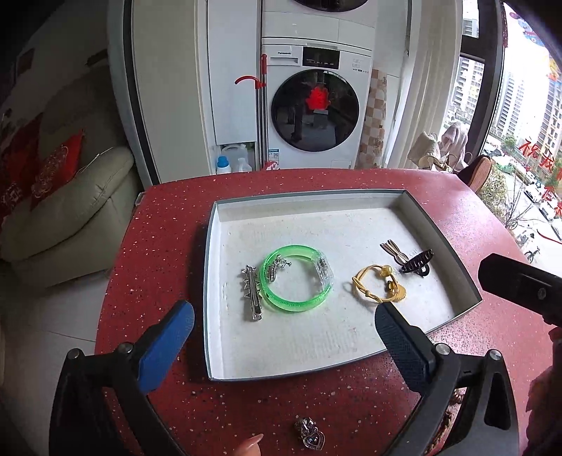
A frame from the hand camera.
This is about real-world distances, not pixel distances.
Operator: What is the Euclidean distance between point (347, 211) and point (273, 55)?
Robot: 96.6 centimetres
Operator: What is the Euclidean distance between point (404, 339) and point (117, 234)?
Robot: 92.0 centimetres
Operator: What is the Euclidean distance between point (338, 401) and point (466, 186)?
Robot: 58.7 centimetres
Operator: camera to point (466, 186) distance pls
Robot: 41.1 centimetres
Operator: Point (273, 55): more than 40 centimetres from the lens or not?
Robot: yes
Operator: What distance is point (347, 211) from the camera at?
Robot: 31.0 centimetres
